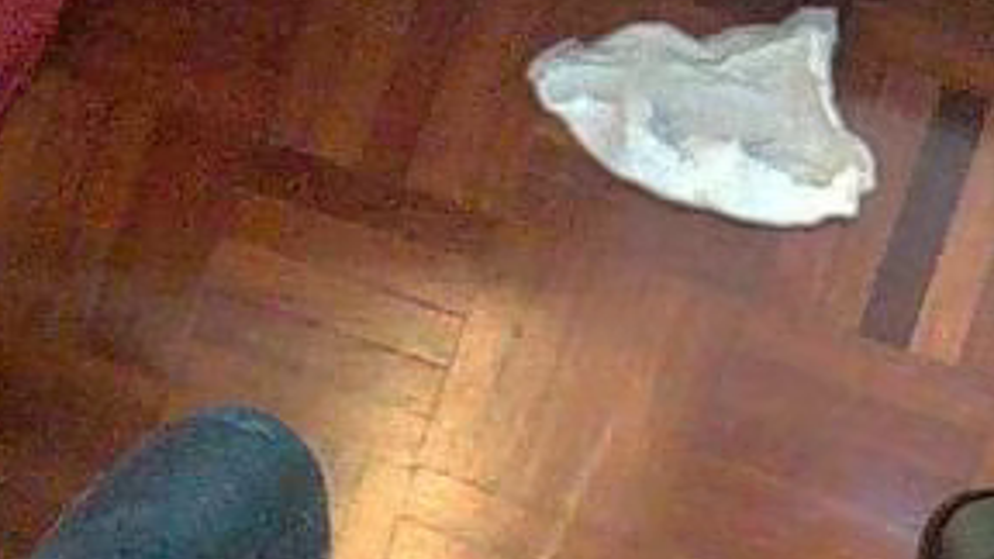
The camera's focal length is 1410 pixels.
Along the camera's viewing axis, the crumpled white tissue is sixty-seven centimetres out.
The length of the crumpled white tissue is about thirteen centimetres.
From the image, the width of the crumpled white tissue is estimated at nine centimetres.
